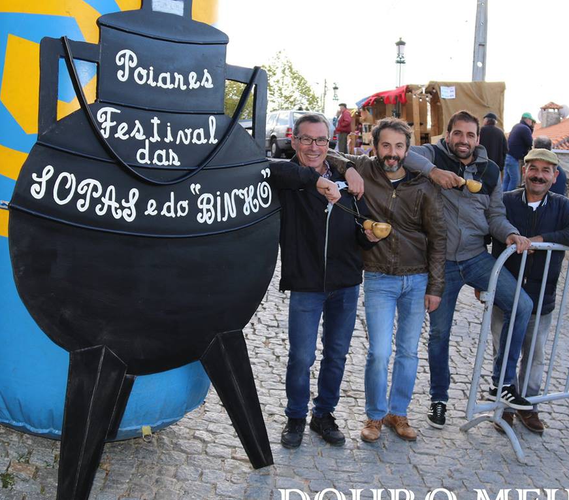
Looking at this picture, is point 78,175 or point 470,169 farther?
point 470,169

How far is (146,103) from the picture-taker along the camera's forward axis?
127 inches

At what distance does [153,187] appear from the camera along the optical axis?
3238 mm

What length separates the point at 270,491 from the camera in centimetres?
370

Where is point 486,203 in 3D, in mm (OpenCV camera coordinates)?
(1315, -302, 4520)

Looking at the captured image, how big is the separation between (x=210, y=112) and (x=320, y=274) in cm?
115

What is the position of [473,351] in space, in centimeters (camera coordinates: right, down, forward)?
(173, 93, 634)

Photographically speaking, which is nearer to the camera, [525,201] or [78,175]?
[78,175]

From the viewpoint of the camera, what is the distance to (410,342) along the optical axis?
4403mm

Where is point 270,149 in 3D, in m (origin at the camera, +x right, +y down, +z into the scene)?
(-0.47, -3.31, 22.92)

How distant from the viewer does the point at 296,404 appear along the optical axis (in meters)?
4.27

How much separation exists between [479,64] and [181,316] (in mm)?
14682

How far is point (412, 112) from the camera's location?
1615cm

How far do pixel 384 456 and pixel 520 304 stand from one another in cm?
133

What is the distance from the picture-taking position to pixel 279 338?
20.4 feet

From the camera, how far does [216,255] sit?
348 centimetres

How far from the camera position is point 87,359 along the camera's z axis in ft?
10.7

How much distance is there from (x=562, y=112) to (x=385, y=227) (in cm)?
4475

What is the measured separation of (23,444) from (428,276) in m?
2.58

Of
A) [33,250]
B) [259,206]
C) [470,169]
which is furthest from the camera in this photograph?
[470,169]

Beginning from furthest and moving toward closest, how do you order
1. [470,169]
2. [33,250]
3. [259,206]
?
1. [470,169]
2. [259,206]
3. [33,250]

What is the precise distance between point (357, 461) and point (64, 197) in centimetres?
231

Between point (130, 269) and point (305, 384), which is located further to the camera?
point (305, 384)
